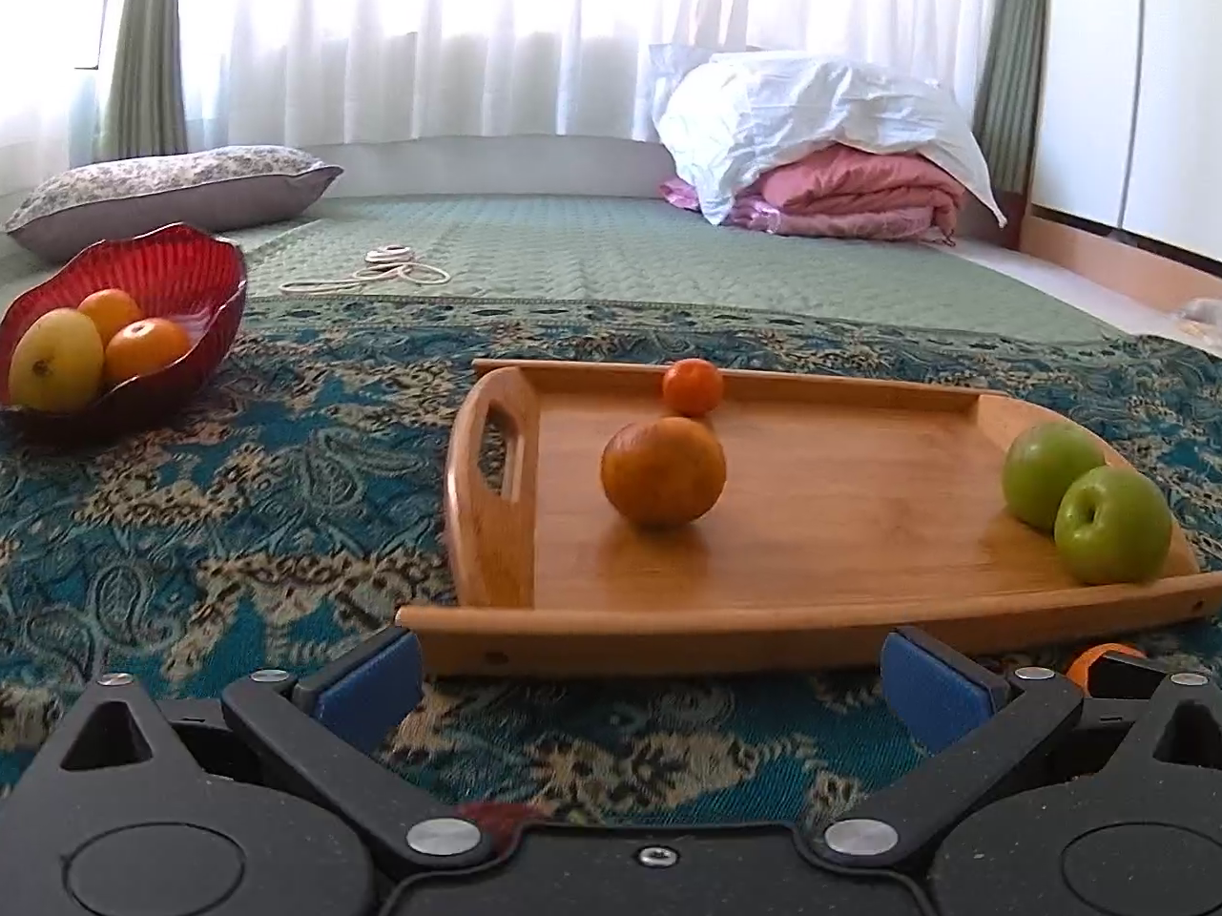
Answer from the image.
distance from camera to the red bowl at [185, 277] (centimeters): 46
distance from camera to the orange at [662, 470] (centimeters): 28
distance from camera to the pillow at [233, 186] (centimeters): 106
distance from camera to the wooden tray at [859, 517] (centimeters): 33
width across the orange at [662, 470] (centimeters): 5
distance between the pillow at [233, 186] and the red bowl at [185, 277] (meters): 0.80
